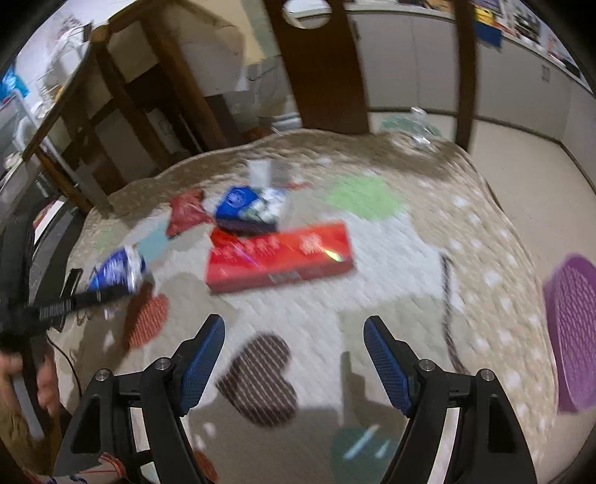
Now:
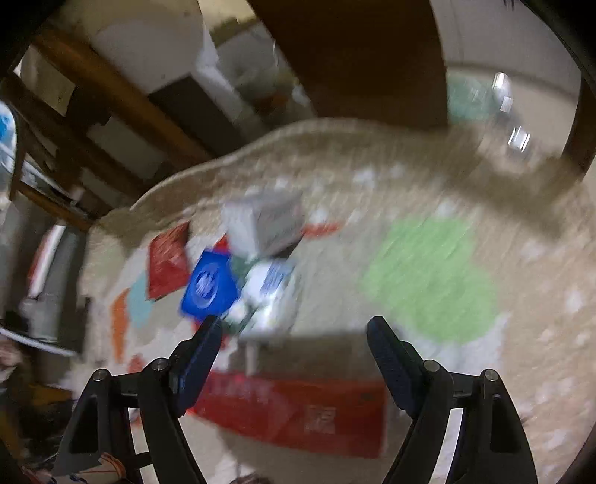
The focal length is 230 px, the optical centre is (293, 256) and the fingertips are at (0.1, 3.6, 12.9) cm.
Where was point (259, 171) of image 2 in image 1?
[263, 155]
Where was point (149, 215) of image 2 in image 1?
[174, 183]
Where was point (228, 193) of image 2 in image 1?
[239, 169]
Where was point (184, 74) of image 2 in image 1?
[224, 92]
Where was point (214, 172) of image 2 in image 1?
[234, 154]
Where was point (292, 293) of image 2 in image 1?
[286, 205]
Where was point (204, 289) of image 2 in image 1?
[236, 199]
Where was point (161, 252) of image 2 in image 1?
[185, 201]
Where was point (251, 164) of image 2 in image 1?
[258, 151]
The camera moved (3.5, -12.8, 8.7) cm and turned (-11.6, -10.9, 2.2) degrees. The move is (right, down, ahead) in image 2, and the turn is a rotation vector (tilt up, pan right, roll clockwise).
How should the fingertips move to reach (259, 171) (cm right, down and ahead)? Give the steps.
Match in image 1: (263, 155)
Lens distortion: too large to triangulate
Estimated depth ≈ 18.2 cm
Right of the camera ≈ -2.9 cm
Down from the camera ≈ -7.2 cm
From the fingertips = (right, down, depth) − fingertips = (-2.9, -7.2, 18.2) − (0.1, 3.6, 12.9) = (-3.0, -10.8, 5.3) cm
Between the fingers? no
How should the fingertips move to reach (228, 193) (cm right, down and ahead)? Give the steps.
Match in image 1: (239, 169)
Lens distortion: too large to triangulate
Estimated depth ≈ 20.6 cm
Right of the camera ≈ -6.2 cm
Down from the camera ≈ -6.0 cm
From the fingertips = (right, down, depth) − fingertips = (-6.2, -6.0, 20.6) − (0.1, 3.6, 12.9) = (-6.3, -9.6, 7.7) cm
Between the fingers? no
